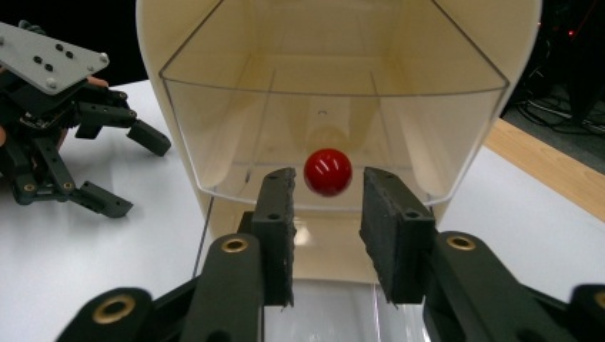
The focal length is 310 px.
The camera is separated from the point at (428, 277) by 2.8 inches.
From the point at (180, 84) to the point at (60, 118) it is 7.8 inches.
The distance between the lens and the point at (60, 118) is 9.8 inches.
